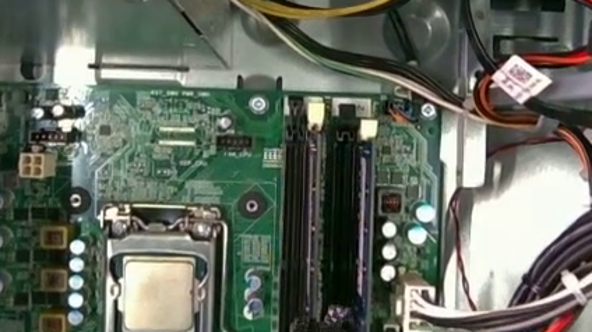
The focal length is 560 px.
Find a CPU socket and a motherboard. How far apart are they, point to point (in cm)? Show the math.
CPU socket: pixel (164, 279), depth ≈ 23.1 cm
Motherboard: pixel (88, 250), depth ≈ 23.4 cm
Difference across the image ≈ 3.5 cm
Depth difference = 23.4 − 23.1 = 0.3 cm
Straight-line distance = √(difference across the image² + depth difference²) = √(3.5² + 0.3²) = 3.5 cm
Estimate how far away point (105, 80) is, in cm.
24.1
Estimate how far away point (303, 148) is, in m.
0.23
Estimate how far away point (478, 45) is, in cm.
18.0
